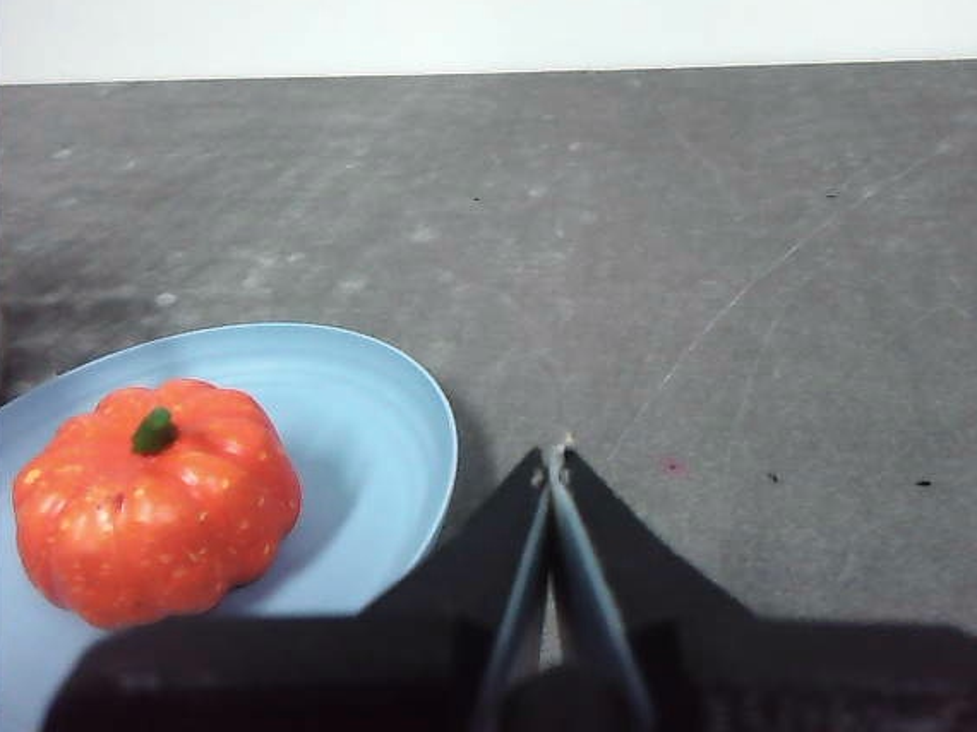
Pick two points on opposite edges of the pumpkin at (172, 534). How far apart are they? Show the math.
True size ≈ 7.6 cm
Edges: (91, 411), (218, 602)
Size in the image = √((218 − 91)² + (602 − 411)²) = 229 px
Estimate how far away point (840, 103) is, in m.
0.612
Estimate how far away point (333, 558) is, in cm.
26.7
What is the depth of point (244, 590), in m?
0.257
